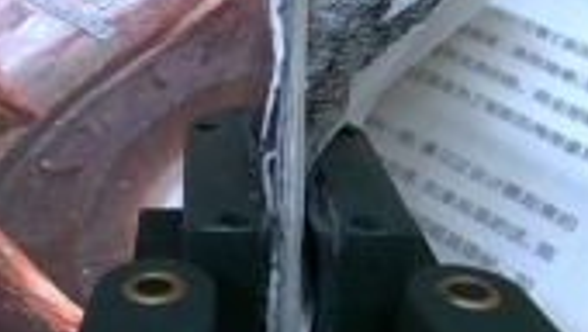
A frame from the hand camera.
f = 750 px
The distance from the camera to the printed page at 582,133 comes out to 5.9 in.
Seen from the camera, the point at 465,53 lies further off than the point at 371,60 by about 2.1 in.
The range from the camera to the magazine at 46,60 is 6.8 in.
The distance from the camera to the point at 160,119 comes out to 6.1 in.
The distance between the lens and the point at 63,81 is 6.6 in.
